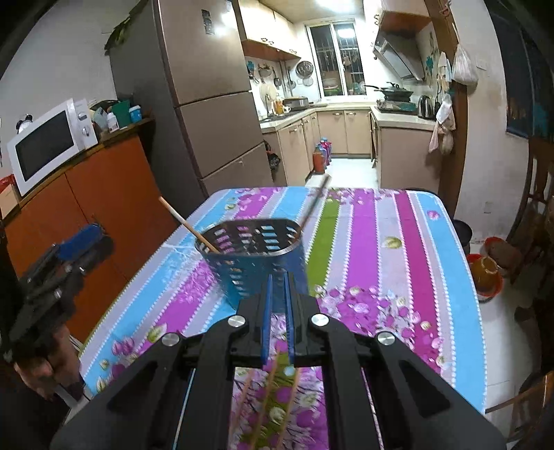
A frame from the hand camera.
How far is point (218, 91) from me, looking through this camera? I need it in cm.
86.4 centimetres
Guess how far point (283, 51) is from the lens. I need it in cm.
197.0 centimetres
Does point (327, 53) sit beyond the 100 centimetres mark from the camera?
yes
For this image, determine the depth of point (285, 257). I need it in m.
0.251 metres
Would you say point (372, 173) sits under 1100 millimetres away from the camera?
no
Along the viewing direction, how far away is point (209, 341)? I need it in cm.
6.5 centimetres
